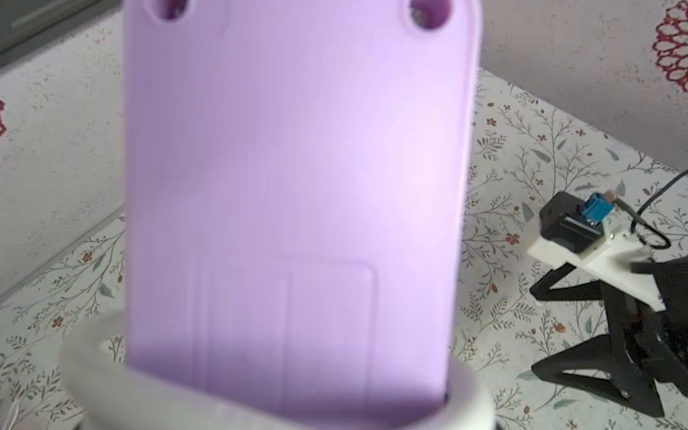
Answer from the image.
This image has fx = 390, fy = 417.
Q: Depth reading at the spot at (411, 189) (inches)? Use a full sentence.
A: Looking through the camera, the spot at (411, 189) is about 2.4 inches away.
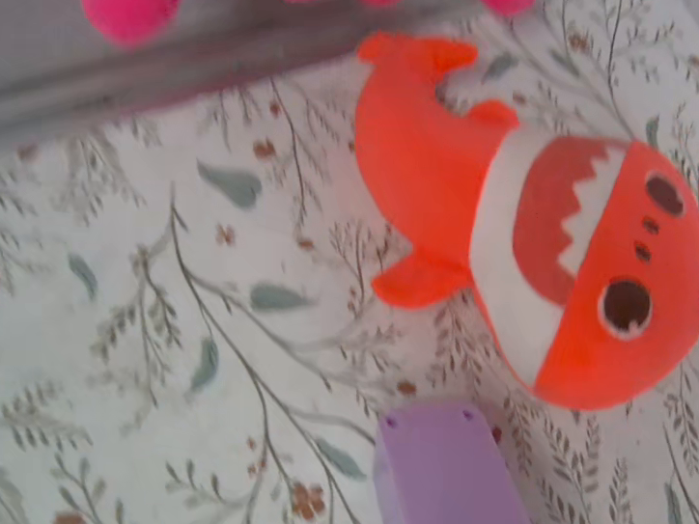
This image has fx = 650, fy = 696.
Q: Depth reading at the spot at (610, 239) (inches)? Use a full sentence.
A: Looking through the camera, the spot at (610, 239) is about 9.6 inches away.
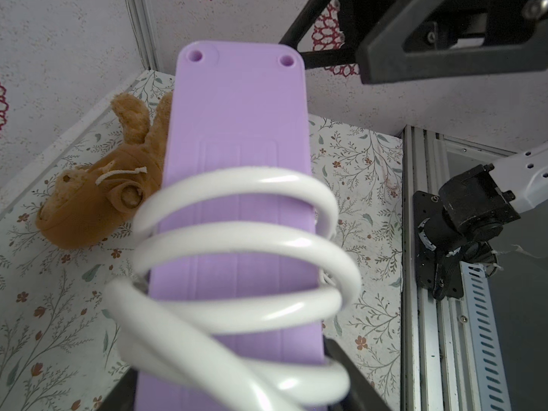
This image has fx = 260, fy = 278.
Q: Depth reading at the spot at (422, 169) (inches)? Use a full sentence.
A: Looking through the camera, the spot at (422, 169) is about 23.4 inches away.
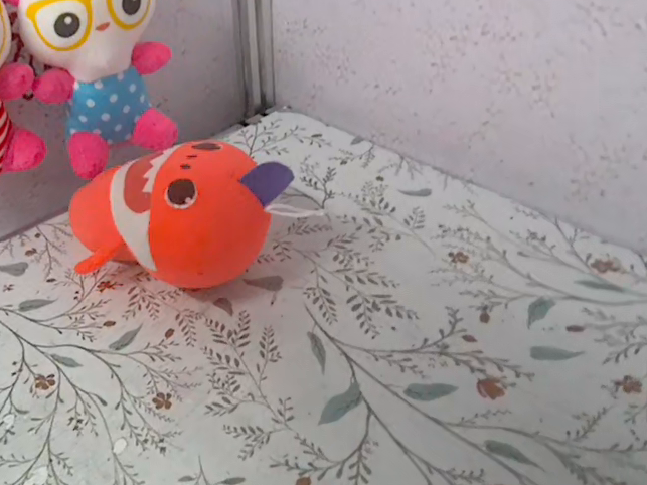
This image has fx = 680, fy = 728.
Q: Depth reading at the spot at (265, 295) (inches)? Use a full sentence.
A: Looking through the camera, the spot at (265, 295) is about 20.5 inches away.
